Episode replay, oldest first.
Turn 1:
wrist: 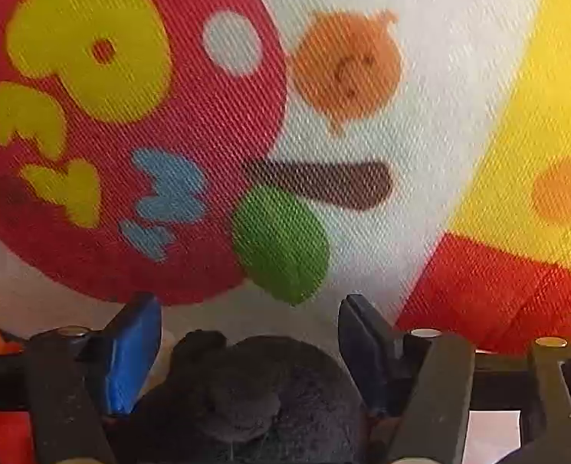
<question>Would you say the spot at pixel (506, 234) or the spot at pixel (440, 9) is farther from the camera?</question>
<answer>The spot at pixel (506, 234)</answer>
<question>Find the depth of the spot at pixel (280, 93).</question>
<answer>5.9 inches</answer>
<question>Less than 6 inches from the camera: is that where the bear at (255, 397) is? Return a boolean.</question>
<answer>True</answer>
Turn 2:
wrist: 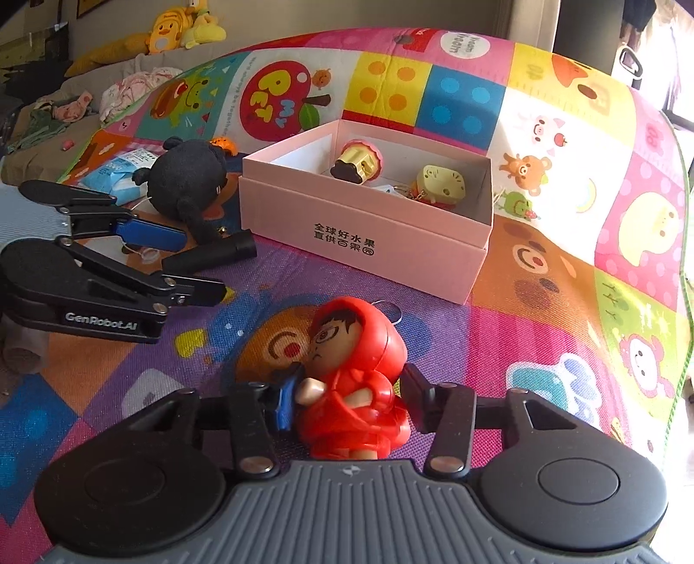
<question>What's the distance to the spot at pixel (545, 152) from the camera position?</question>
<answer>13.1 inches</answer>
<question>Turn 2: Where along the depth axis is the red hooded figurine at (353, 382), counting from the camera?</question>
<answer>4.6 inches</answer>
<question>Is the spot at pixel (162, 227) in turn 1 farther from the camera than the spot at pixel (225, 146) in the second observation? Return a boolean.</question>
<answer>False</answer>
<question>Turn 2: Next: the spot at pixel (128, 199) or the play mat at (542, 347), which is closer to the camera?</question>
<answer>The play mat at (542, 347)</answer>
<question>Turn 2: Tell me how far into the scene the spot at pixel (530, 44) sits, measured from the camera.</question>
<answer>16.4 inches</answer>
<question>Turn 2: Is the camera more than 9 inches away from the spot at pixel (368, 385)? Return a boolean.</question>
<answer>False</answer>
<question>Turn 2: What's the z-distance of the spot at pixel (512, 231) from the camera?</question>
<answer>13.2 inches</answer>
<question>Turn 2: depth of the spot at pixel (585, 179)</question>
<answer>12.9 inches</answer>
